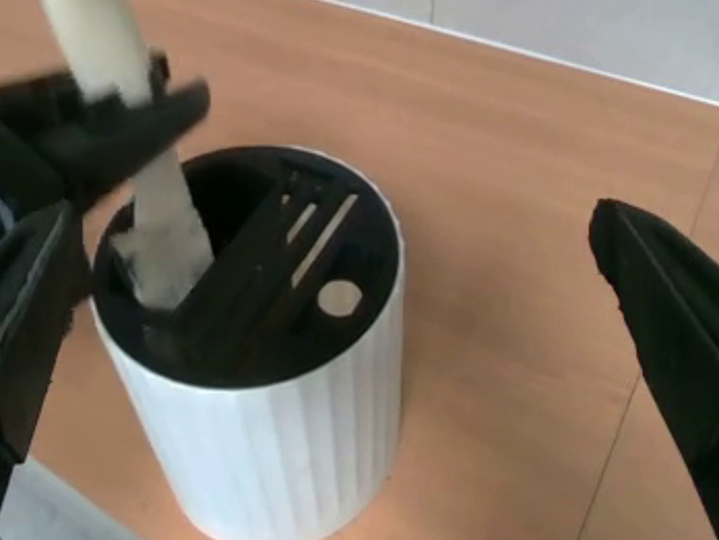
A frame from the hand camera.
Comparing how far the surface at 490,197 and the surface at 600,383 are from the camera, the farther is the surface at 490,197.
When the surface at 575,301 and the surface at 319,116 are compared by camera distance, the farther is the surface at 319,116.
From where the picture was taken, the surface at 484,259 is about 23 inches away.
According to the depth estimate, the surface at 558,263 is 23 inches from the camera.
